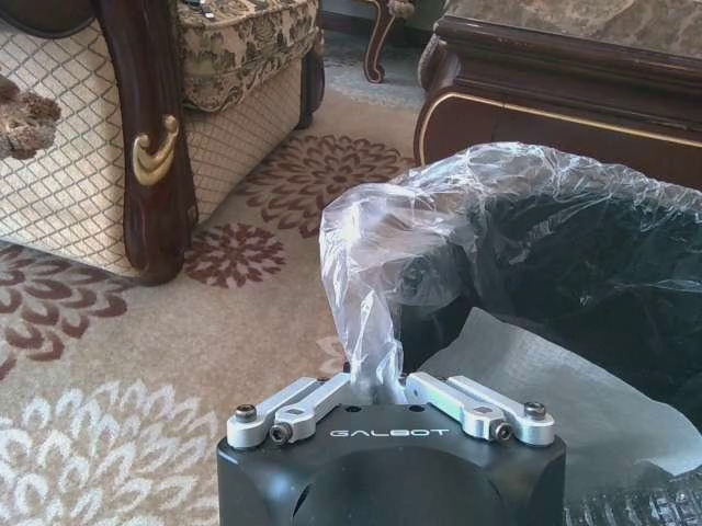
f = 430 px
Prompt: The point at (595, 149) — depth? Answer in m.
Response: 0.644 meters

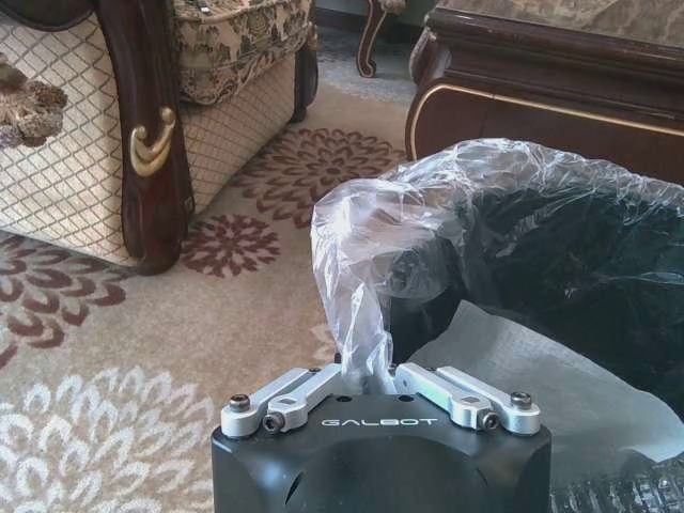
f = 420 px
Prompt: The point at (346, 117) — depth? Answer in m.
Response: 1.531 meters

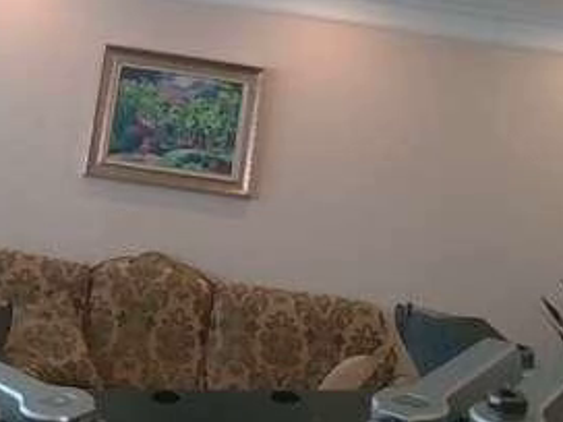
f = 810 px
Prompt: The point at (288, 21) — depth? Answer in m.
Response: 4.009 meters

